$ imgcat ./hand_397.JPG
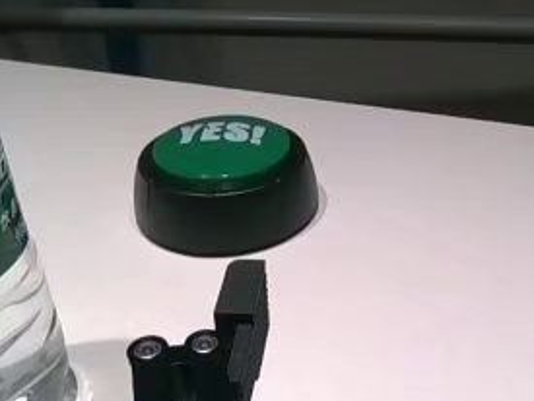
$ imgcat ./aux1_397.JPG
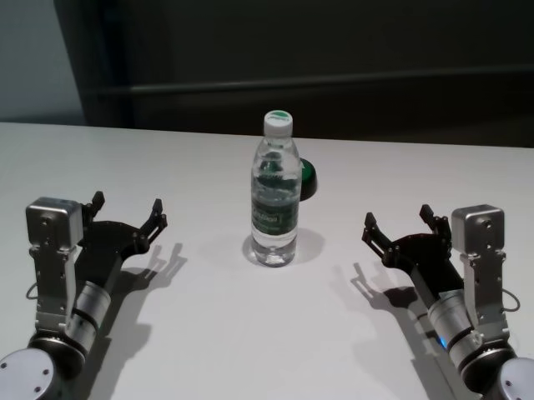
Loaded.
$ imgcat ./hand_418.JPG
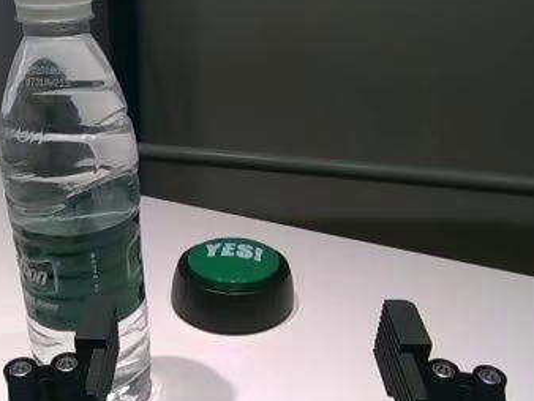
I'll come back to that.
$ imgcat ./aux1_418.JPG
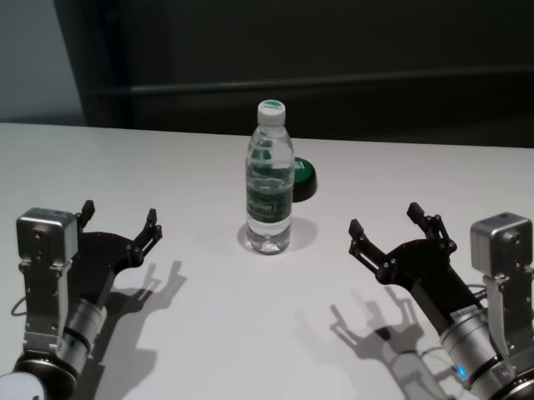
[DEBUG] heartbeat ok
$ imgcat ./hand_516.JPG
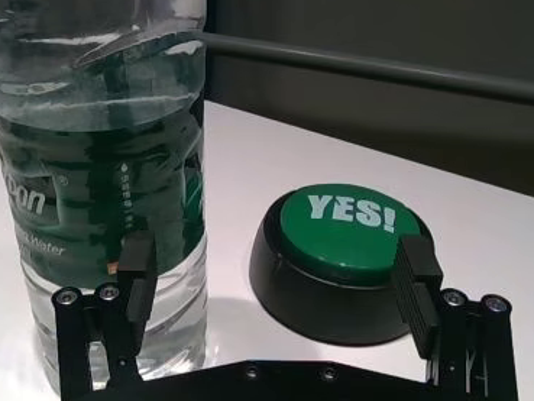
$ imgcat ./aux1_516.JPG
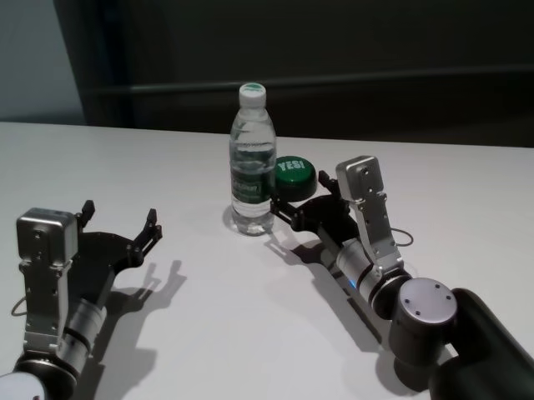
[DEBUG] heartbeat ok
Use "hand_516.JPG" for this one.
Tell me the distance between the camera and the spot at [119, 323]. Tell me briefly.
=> 142 millimetres or so.
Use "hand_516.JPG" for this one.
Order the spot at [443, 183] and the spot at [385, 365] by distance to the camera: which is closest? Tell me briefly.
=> The spot at [385, 365], I think.
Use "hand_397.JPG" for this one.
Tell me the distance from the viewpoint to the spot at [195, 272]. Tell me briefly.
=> About 343 millimetres from the camera.
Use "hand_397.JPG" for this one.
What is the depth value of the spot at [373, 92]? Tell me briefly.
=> Close to 956 millimetres.
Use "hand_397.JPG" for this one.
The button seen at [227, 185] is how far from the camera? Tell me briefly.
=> Around 341 millimetres.
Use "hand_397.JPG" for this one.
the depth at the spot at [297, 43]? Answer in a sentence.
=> The depth is 953 millimetres.
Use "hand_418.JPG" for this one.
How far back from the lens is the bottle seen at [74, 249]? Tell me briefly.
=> 279 millimetres, roughly.
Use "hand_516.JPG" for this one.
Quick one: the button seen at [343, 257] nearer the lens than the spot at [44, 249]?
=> no
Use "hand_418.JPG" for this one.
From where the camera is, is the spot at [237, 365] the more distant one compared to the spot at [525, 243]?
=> no
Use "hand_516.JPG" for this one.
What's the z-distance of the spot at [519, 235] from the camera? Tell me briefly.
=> Around 325 millimetres.
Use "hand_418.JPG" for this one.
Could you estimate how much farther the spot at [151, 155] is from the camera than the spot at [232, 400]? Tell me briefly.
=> 512 millimetres.
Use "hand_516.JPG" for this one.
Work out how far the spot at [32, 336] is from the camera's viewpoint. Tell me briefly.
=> Looks like 242 millimetres.
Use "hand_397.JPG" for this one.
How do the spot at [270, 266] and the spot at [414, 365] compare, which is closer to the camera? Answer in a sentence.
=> The spot at [414, 365] is nearer.
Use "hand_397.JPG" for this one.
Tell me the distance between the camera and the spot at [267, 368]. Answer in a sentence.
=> Its depth is about 286 millimetres.
